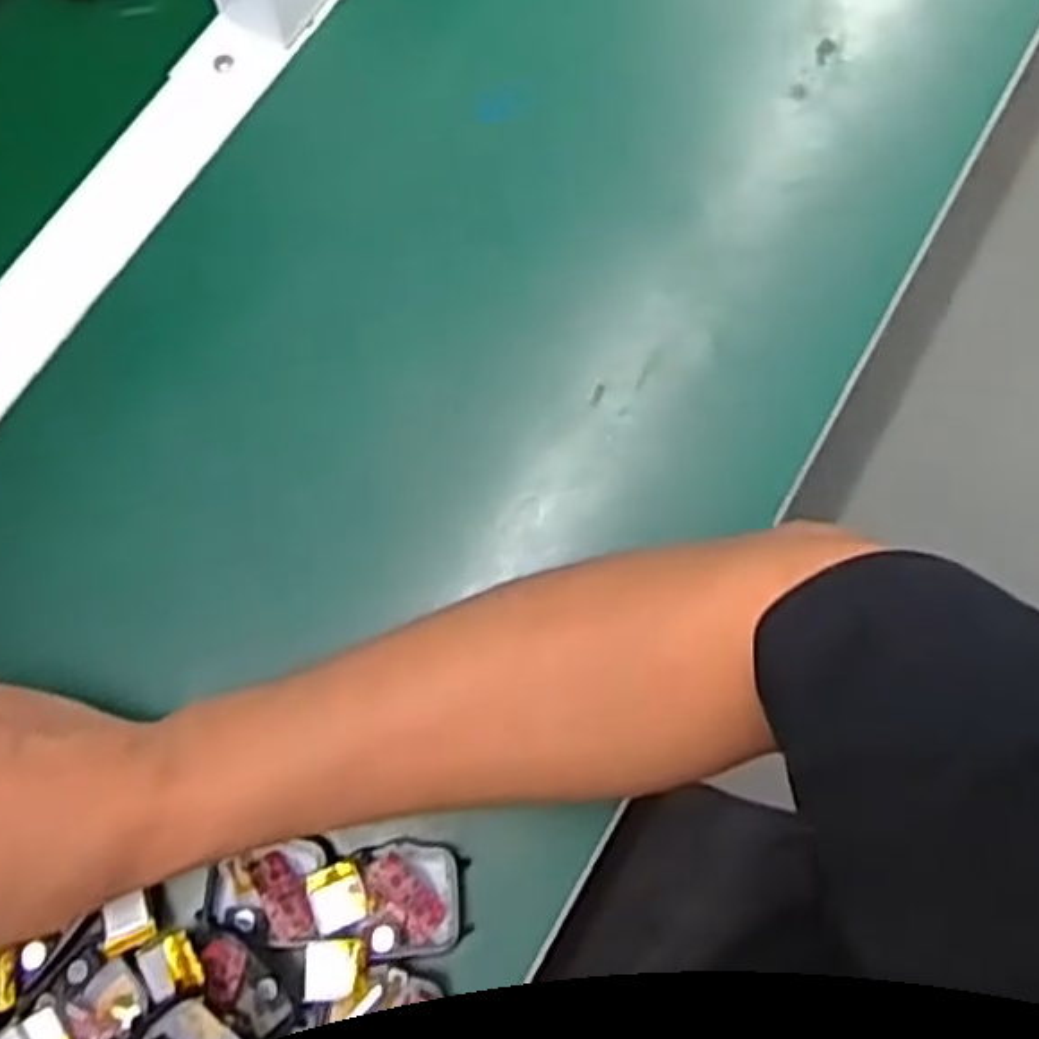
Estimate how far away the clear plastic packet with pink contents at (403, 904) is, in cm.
42.0
